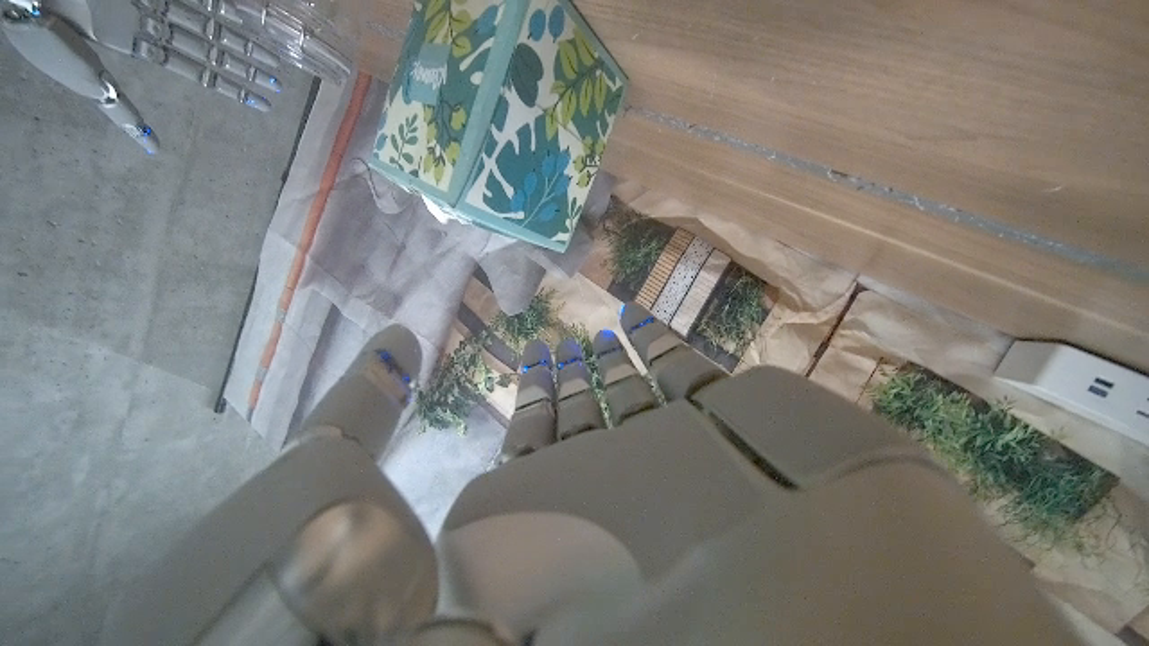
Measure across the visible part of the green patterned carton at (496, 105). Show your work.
Real size ≈ 14.5 cm
Edge pixels: (395, 75), (605, 138)
Size in the image = √((605 − 395)² + (138 − 75)²) = 219 px
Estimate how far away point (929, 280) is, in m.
0.397
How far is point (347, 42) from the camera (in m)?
0.308
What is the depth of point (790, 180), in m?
0.328
